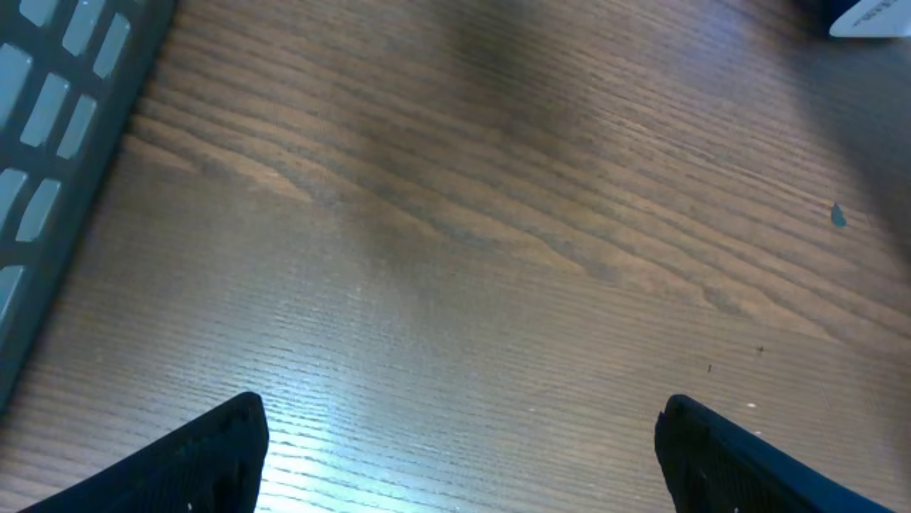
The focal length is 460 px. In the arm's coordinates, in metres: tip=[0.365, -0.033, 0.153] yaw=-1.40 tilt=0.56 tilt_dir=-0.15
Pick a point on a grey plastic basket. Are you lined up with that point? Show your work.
Grey plastic basket: at (77, 43)
Where the gripper would land: (400, 338)
Offset right in the image ~ -0.123 m
Offset up in the image ~ 0.115 m
Image right, in the arm's axes = (cos(yaw), sin(yaw)) = (cos(-1.40), sin(-1.40)) = (0.170, -0.985)
Image up, in the arm's axes = (-sin(yaw), cos(yaw)) = (0.985, 0.170)
Move = offset right * image right + offset up * image up = -0.123 * (0.170, -0.985) + 0.115 * (0.985, 0.170) = (0.092, 0.141) m
Goal = tip + move = (0.365, -0.033) + (0.092, 0.141) = (0.457, 0.108) m
Distance to move = sqrt(0.092**2 + 0.141**2) = 0.168 m
Lined up (within 0.02 m)? 0.168 >= 0.02, so no
